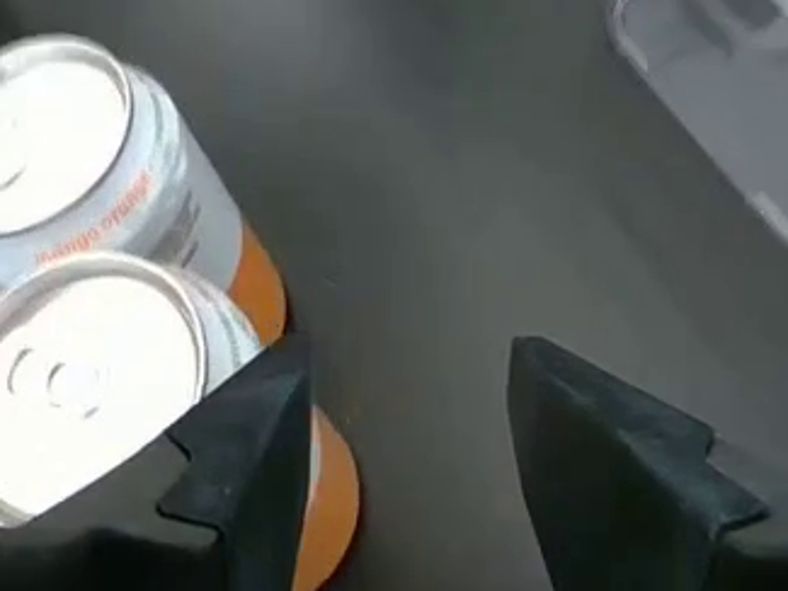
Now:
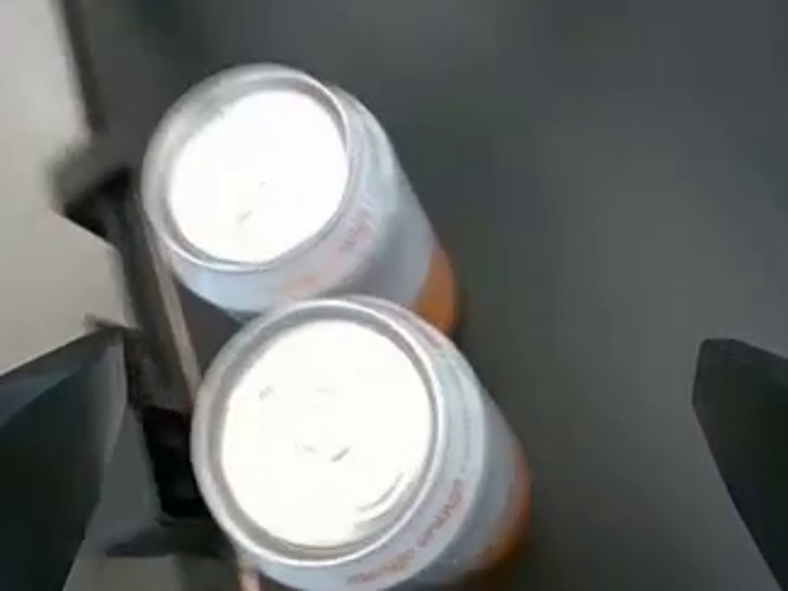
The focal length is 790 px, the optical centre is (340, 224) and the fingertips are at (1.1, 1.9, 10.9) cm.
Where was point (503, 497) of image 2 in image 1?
[313, 493]
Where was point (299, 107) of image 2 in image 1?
[87, 79]
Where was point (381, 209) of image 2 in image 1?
[164, 175]
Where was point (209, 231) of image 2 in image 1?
out of view
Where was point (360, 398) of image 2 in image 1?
[121, 351]
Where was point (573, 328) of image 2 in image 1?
[406, 334]
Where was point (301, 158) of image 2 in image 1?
[81, 122]
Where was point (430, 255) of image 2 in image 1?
[242, 244]
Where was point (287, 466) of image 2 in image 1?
[33, 426]
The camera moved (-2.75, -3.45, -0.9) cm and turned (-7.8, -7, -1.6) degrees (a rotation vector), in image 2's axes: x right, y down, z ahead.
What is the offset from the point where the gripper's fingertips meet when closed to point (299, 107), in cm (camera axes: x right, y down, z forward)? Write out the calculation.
Match in image 1: (87, 79)
Lens distortion: small
Without the rotation = (87, 79) rotated by (7.8, 7, 1.6) degrees = (189, -35)
Parallax in y = -35 − 107 = -142 px
Pixels from centre = -35 − 224 = -259 px
Depth = (focal length × move down − pixels from centre × move ahead) / parallax = (790 × (-3.45) − (-259) × (-0.9)) / (-142) = (-2725.5 − 233.1) / (-142) = -2958.6 / (-142) = 20.8 cm
Right of the camera = (x − centre x) × depth / focal length = (299 − 340) × 20.8 / 790 = -1.1 cm
Down from the camera = (y − centre y) × depth / focal length = (107 − 224) × 20.8 / 790 = -3.1 cm
From the fingertips = (right, down, depth) − fingertips = (-1.1, -3.1, 20.8) − (1.1, 1.9, 10.9) = (-2.2, -5.0, 9.9) cm
Between the fingers? no
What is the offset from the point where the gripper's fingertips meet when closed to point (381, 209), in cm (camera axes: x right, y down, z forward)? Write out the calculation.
Match in image 1: (164, 175)
Lens distortion: small
Without the rotation = (164, 175) rotated by (7.8, 7, 1.6) degrees = (264, 64)
Parallax in y = 64 − 209 = -145 px
Pixels from centre = 64 − 224 = -160 px
Depth = (focal length × move down − pixels from centre × move ahead) / parallax = (790 × (-3.45) − (-160) × (-0.9)) / (-145) = (-2725.5 − 144) / (-145) = -2869.5 / (-145) = 19.8 cm
Right of the camera = (x − centre x) × depth / focal length = (381 − 340) × 19.8 / 790 = 1.0 cm
Down from the camera = (y − centre y) × depth / focal length = (209 − 224) × 19.8 / 790 = -0.4 cm
From the fingertips = (right, down, depth) − fingertips = (1.0, -0.4, 19.8) − (1.1, 1.9, 10.9) = (-0.1, -2.3, 8.9) cm
Between the fingers? no
